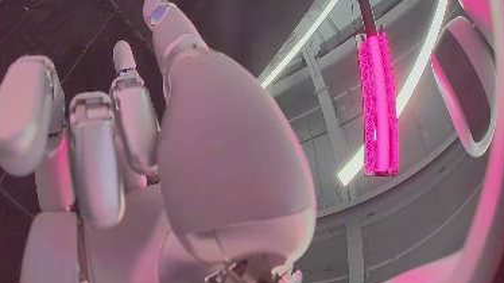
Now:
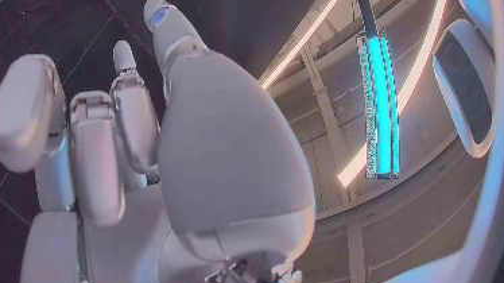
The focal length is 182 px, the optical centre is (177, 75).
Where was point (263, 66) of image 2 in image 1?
[263, 64]
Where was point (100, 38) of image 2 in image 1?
[101, 34]
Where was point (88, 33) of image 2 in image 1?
[89, 29]
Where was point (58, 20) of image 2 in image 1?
[60, 17]
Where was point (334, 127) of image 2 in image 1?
[335, 126]
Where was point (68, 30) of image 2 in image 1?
[70, 26]
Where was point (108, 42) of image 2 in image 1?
[109, 40]
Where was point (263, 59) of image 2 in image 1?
[264, 57]
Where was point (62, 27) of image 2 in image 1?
[64, 23]
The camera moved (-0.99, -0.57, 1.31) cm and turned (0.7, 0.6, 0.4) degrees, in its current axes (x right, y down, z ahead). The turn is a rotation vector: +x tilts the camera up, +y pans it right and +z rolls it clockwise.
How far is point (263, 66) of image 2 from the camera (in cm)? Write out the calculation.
Same point in image 1: (263, 64)
Lens distortion: too large to triangulate
Estimated depth: about 135.6 cm
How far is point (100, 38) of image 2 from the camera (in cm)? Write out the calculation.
Same point in image 1: (101, 34)
Lens distortion: too large to triangulate
Estimated depth: about 76.4 cm
